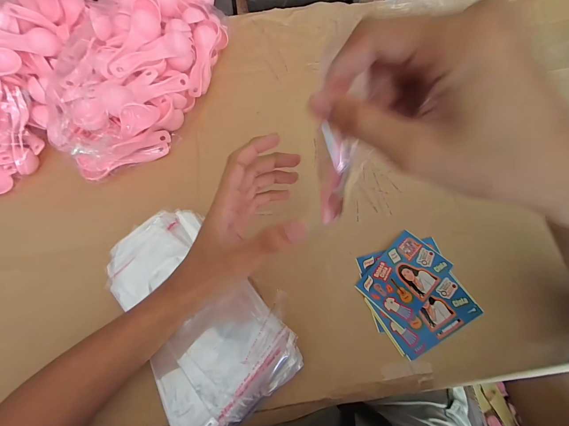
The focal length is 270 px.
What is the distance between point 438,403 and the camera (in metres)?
0.497

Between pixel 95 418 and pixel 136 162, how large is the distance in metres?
0.276

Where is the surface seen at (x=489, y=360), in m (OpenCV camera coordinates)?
(0.203, 0.147, 0.268)

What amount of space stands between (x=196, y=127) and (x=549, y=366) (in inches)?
19.32

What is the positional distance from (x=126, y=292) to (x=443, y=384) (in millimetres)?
321

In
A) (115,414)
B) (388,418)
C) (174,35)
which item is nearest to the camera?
(115,414)

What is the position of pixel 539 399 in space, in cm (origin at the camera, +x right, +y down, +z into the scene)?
(85.7, 62.9, 91.1)

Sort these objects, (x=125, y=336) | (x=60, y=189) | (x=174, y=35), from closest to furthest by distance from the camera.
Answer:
(x=125, y=336) → (x=174, y=35) → (x=60, y=189)

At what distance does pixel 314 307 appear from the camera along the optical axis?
0.283 m

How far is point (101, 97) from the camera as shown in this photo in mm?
325

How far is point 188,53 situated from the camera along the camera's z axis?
37.9 cm

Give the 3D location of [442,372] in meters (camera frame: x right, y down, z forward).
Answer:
(0.150, 0.151, 0.257)

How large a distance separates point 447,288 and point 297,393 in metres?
0.182

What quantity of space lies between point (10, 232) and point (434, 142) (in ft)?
1.639

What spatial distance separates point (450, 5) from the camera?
49.0cm

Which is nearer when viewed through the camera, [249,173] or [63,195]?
[249,173]

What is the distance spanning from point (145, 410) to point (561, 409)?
49.94 inches

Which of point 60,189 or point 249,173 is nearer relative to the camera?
point 249,173

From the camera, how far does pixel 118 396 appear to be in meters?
0.249

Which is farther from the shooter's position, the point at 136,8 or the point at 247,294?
the point at 136,8

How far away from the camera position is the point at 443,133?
0.394 ft

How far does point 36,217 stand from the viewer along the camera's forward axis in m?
0.381

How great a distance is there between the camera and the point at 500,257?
27.8cm
